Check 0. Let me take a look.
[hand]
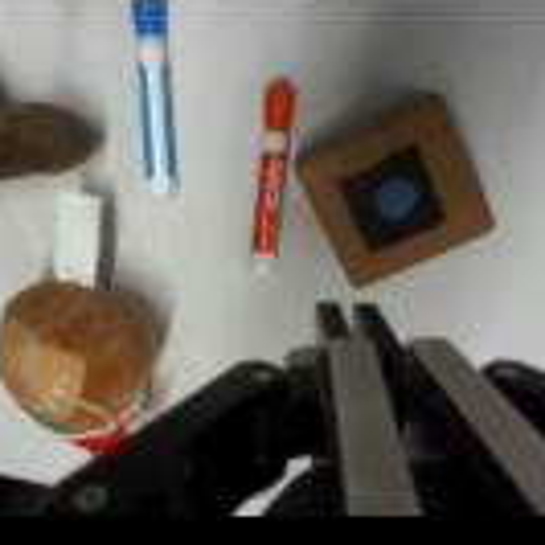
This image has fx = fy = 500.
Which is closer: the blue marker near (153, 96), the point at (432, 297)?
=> the blue marker near (153, 96)
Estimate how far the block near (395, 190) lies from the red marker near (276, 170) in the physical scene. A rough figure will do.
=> around 3 inches
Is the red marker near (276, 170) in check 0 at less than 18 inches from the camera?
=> yes
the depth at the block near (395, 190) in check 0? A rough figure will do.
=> around 11 inches
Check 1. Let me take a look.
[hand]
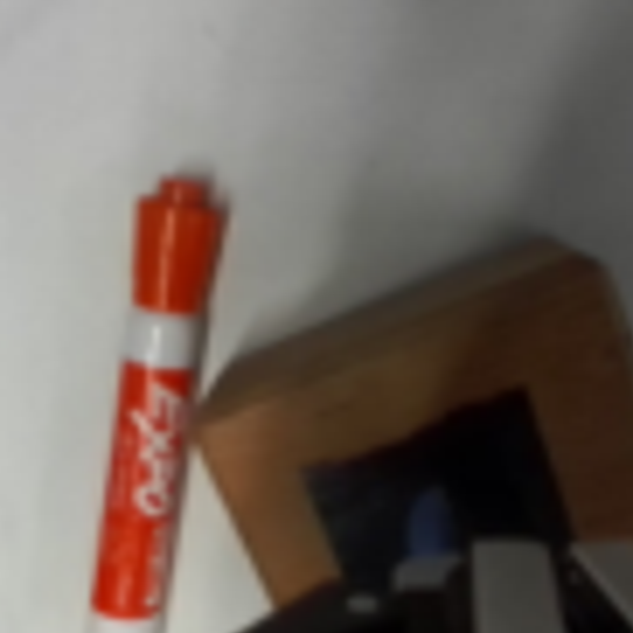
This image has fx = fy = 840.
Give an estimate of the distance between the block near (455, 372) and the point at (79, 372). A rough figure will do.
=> around 4 inches
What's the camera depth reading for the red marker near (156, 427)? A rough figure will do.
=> around 7 inches
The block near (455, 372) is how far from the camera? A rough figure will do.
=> around 6 inches
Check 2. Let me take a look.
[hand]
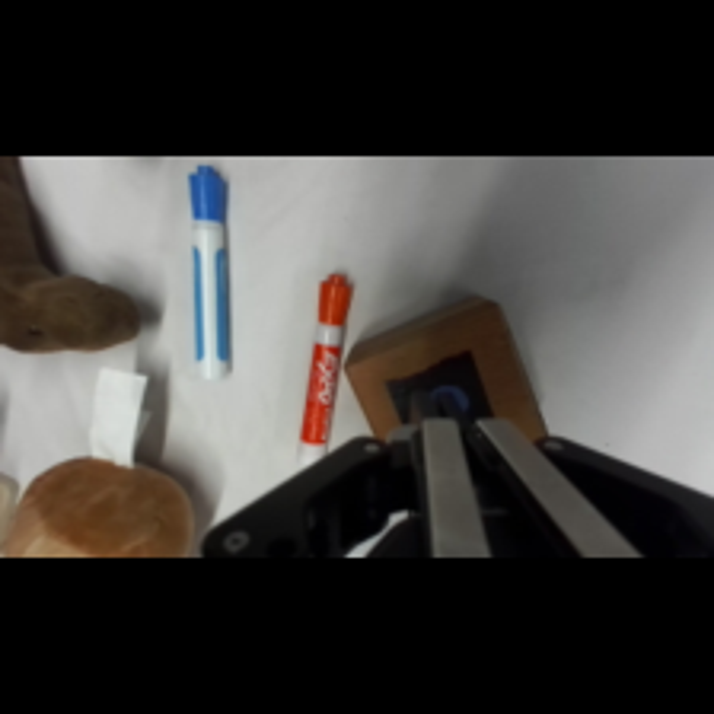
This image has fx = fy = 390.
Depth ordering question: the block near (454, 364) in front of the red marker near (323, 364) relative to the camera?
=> yes
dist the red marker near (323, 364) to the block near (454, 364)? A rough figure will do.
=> around 3 inches
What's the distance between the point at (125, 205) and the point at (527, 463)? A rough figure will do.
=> around 10 inches
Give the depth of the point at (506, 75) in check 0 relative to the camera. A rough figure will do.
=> around 11 inches
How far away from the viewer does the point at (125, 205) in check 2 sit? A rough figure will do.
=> around 9 inches
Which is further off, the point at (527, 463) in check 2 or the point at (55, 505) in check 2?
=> the point at (55, 505) in check 2
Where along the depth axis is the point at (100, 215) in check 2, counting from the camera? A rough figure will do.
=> around 9 inches
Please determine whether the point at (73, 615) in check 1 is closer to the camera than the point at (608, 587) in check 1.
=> no
